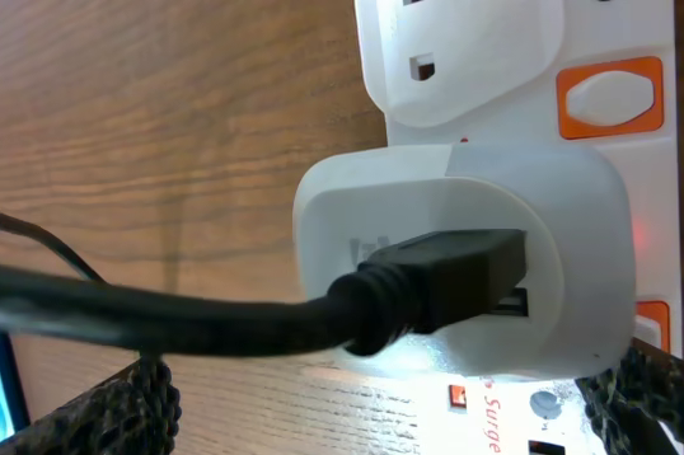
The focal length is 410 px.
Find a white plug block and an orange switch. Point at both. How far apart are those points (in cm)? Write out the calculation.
White plug block: pixel (591, 261), depth ~ 6.5 cm
Orange switch: pixel (610, 98), depth ~ 8.7 cm
Difference in the image plane ~ 3.7 cm
Depth difference = 8.7 - 6.5 = 2.2 cm
Distance = sqrt(difference in the image plane**2 + depth difference**2) = sqrt(3.7**2 + 2.2**2) = 4.3 cm
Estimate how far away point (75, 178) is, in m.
0.224
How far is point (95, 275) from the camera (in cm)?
22.8
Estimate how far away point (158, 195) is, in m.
0.195
